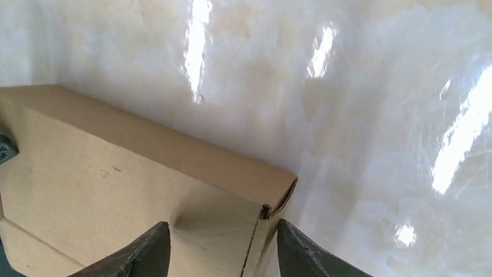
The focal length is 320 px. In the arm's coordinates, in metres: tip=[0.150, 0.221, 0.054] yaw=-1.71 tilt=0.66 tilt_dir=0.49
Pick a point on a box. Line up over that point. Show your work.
Box: pixel (99, 173)
Going straight down, the gripper lands at: (224, 227)
Offset right in the picture ~ -0.066 m
Offset up in the picture ~ 0.019 m
Picture right, in the arm's axes = (cos(yaw), sin(yaw)) = (cos(-1.71), sin(-1.71)) = (-0.139, -0.990)
Picture up, in the arm's axes = (-sin(yaw), cos(yaw)) = (0.990, -0.139)
Move = offset right * picture right + offset up * picture up = -0.066 * (-0.139, -0.990) + 0.019 * (0.990, -0.139) = (0.028, 0.063) m
New position = tip + move = (0.150, 0.221) + (0.028, 0.063) = (0.178, 0.284) m
Distance to move = sqrt(0.028**2 + 0.063**2) = 0.069 m
Lined up already (within 0.02 m)? 0.069 >= 0.02, so no
